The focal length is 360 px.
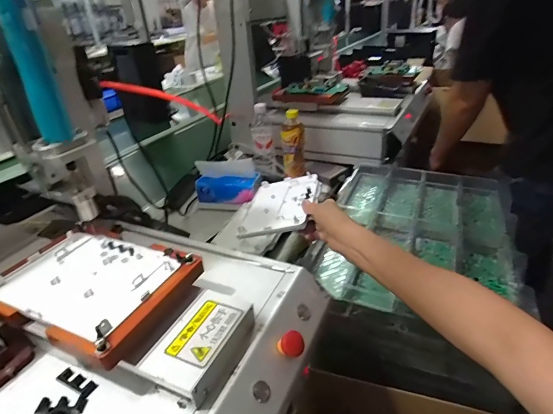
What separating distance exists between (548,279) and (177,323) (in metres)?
1.673

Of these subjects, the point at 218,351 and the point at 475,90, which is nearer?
the point at 218,351

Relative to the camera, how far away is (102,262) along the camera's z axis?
0.456 meters

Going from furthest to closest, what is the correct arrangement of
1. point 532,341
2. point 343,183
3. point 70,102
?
point 343,183 → point 70,102 → point 532,341

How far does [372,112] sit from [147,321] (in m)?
0.898

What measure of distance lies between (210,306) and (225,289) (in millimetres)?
70

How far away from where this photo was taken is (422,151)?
4.961 feet

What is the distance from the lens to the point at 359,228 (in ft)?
1.666

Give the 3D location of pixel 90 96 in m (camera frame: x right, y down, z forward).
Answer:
(-0.314, -0.187, 0.615)

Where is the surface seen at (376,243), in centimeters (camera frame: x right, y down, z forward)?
(13.5, 4.9, 48.7)

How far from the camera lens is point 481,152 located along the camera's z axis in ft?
4.243

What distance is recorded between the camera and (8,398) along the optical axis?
0.373 m

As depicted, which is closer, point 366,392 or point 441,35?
point 366,392

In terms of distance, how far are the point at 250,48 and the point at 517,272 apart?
0.848 m

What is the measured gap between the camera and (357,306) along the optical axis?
1.963 feet

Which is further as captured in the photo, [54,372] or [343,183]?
[343,183]

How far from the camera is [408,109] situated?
117.0 cm

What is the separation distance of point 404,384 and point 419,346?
0.098 metres

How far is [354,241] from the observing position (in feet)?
1.657

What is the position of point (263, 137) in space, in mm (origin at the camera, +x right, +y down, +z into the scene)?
(-36, -196, 1027)

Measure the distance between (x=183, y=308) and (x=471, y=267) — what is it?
52.0 centimetres

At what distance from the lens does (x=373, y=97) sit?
1.210m

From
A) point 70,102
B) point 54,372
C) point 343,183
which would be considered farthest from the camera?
point 343,183
